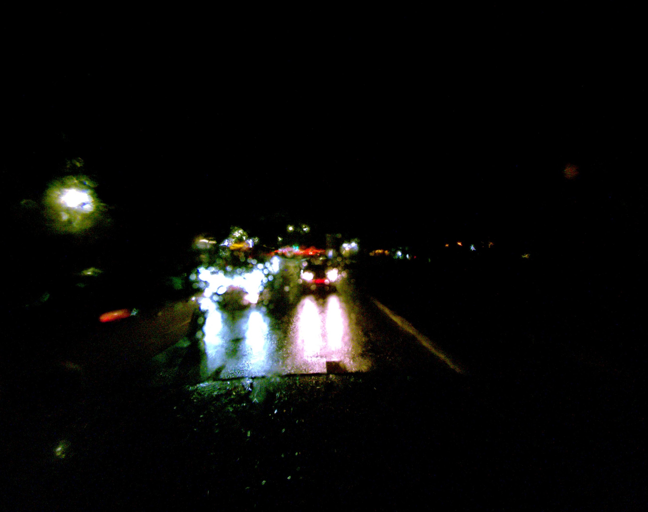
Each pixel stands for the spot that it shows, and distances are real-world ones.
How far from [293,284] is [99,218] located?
10.9 meters

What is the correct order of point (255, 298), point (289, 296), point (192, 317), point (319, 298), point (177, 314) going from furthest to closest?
1. point (319, 298)
2. point (289, 296)
3. point (255, 298)
4. point (192, 317)
5. point (177, 314)

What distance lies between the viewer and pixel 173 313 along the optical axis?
3660 mm

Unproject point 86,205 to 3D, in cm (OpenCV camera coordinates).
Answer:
(-1208, -267, 1153)

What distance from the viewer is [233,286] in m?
8.16

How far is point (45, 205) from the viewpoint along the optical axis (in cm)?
974

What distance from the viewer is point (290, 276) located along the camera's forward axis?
18.3 metres

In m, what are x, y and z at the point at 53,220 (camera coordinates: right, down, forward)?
(-12.04, -1.70, 10.08)

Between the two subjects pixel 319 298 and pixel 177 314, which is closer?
pixel 177 314

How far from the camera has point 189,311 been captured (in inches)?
159

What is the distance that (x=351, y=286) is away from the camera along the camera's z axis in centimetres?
1148

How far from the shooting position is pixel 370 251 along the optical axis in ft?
243

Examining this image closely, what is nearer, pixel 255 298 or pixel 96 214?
pixel 255 298

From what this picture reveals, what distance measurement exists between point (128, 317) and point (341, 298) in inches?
277

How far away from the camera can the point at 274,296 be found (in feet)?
31.5

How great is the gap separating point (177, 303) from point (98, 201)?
1511cm

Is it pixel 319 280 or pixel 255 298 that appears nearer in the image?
pixel 255 298

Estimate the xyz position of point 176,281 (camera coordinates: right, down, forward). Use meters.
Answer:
(-2.69, 0.42, 4.10)

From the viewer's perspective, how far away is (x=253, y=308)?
772 cm

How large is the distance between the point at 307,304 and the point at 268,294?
2.93m

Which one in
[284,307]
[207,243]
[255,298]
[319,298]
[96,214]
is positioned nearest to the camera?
[284,307]

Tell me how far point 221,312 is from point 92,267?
9.43 meters

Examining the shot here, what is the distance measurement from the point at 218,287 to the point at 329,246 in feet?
113
